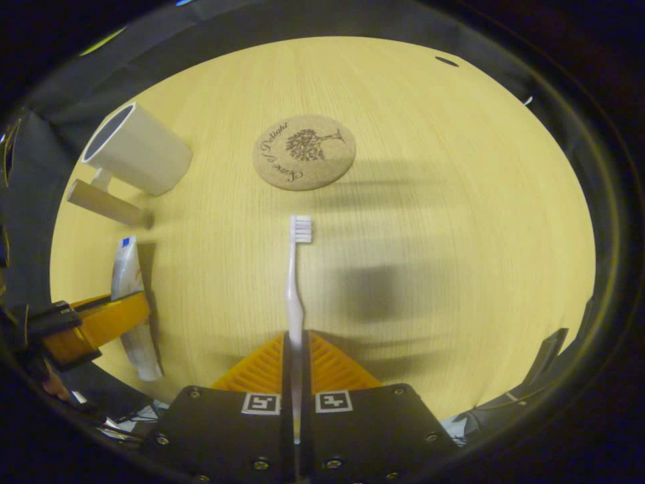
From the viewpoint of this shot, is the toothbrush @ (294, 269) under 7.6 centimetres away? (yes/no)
No

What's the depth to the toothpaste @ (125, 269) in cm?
About 11.2 centimetres

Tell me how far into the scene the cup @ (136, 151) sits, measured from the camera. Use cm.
About 10.1 centimetres

